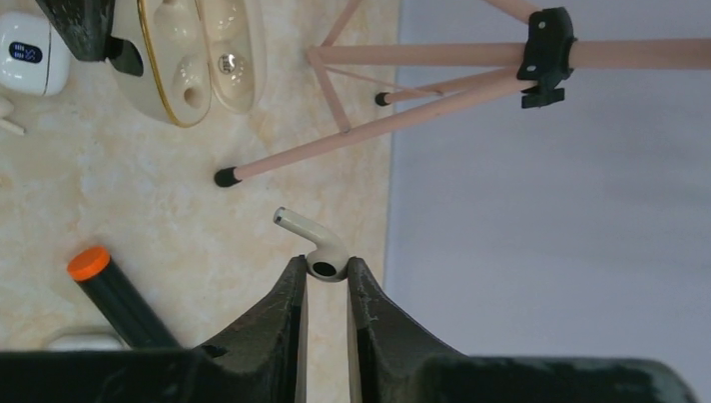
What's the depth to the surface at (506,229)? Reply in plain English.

Somewhere near 24.9 in.

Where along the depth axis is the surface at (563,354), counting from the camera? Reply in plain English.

Estimated at 24.1 in.

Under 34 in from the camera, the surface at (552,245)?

Yes

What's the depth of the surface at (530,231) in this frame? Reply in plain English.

24.1 in.

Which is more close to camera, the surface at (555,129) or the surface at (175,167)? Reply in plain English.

Should be the surface at (175,167).

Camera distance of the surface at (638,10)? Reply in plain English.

The surface at (638,10) sits about 19.2 in away.

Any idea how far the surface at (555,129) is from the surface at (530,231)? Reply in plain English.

The distance is about 5.6 in.

